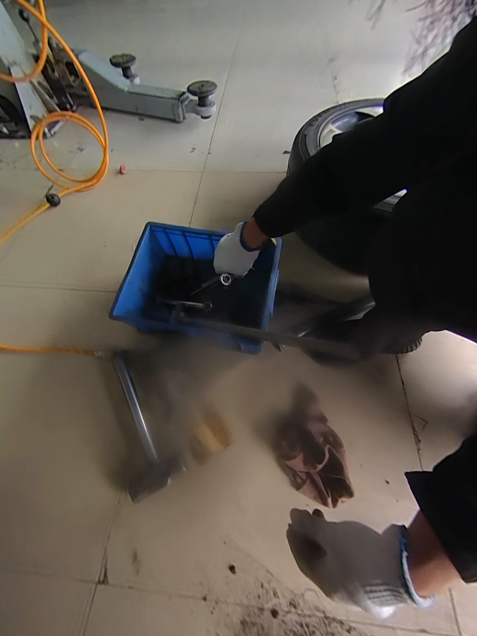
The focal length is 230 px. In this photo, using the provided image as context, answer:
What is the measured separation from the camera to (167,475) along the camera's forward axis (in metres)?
0.442

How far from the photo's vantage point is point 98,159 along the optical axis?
1.149 m

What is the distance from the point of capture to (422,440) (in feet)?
1.631

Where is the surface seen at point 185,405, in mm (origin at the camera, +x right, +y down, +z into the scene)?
(-114, 189, 497)

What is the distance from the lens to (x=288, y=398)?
53.2 centimetres

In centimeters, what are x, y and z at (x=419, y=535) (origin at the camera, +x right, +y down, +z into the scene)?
(20.4, 24.5, 26.1)

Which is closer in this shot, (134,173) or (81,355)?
(81,355)

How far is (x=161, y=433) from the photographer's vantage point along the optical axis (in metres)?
0.469

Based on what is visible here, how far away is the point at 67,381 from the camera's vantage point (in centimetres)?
58.0

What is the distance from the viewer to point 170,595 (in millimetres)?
397

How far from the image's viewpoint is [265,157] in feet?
3.264

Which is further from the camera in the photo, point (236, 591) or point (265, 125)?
point (265, 125)

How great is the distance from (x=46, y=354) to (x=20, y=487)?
28.9 cm

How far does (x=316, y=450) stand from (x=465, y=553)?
252 millimetres

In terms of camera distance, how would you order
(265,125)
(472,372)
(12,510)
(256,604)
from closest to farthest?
(256,604) → (12,510) → (472,372) → (265,125)

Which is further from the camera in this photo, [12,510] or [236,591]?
[12,510]

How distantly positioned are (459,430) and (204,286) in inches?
27.10

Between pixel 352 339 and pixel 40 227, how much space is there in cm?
109.5

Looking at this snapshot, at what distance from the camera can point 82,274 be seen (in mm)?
742

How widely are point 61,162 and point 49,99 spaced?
1.680 feet

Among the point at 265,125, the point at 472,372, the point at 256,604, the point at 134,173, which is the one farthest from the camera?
the point at 265,125

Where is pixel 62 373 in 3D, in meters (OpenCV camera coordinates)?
(-0.443, 0.139, 0.585)

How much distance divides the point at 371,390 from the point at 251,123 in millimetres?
1302
